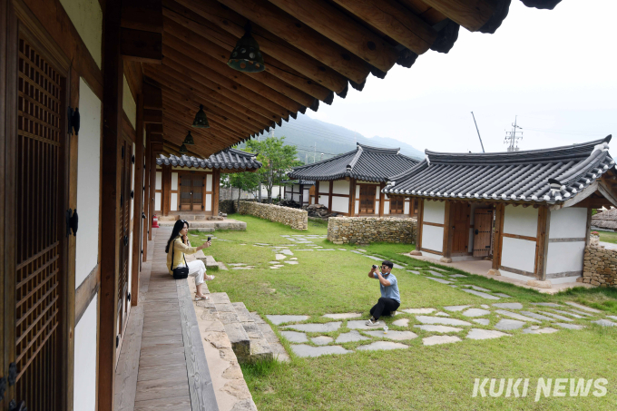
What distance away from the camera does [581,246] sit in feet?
31.0

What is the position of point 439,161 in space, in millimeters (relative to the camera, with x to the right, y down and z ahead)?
(4605, -1562, 13328)

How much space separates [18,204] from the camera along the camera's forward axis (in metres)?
1.00

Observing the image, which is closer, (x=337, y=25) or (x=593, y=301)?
(x=337, y=25)

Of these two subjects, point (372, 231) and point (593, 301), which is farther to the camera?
point (372, 231)

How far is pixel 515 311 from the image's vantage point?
6953mm

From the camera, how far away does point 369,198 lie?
21266 mm

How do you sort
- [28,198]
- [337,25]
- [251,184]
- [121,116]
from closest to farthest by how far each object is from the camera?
[28,198] → [337,25] → [121,116] → [251,184]

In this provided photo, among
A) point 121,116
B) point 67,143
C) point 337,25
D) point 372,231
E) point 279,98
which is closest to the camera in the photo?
point 67,143

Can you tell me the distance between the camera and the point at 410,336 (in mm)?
5477

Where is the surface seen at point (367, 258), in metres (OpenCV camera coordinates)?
(1.82, 1.61, 11.63)

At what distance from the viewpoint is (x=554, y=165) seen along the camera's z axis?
9.53 m

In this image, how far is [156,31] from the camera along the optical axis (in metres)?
2.24

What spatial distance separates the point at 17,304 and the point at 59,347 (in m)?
0.52

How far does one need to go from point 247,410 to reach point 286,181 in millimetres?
26485

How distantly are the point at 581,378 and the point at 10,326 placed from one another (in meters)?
5.48

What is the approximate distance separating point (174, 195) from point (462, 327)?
13394 mm

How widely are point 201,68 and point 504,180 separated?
8.98 metres

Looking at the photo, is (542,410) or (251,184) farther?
(251,184)

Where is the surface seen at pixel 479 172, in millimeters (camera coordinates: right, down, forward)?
(5046, -964, 11195)

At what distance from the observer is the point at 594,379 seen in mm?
4398

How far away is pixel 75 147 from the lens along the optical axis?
1.61 metres

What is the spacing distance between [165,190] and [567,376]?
49.6 feet
